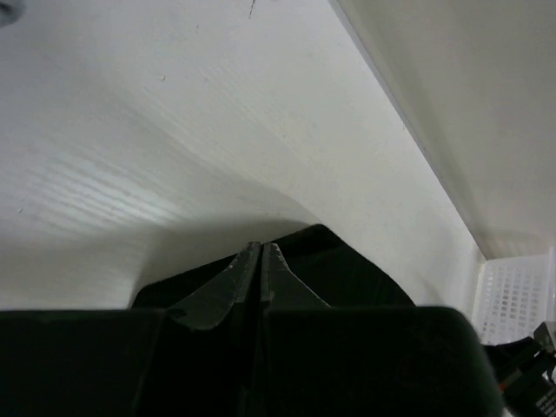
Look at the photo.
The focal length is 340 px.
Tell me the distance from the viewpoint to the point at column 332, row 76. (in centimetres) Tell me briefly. Around 27.1 cm.
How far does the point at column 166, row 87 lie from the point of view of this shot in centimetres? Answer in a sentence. I'd estimate 17.0 cm.
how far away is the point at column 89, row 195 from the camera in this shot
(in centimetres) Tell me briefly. 14.7 cm or so.
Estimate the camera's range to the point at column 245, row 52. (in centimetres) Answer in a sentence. It's roughly 20.5 cm from the lens.
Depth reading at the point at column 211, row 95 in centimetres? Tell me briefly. Looks like 19.0 cm.
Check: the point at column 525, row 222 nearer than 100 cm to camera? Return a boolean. true
